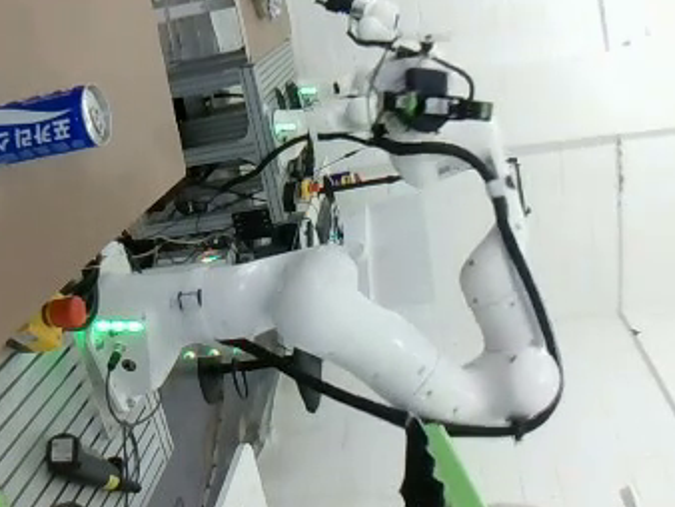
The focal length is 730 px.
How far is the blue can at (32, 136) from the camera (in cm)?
60.8
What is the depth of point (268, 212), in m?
2.894
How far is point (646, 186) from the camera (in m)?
3.766
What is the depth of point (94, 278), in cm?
105.9
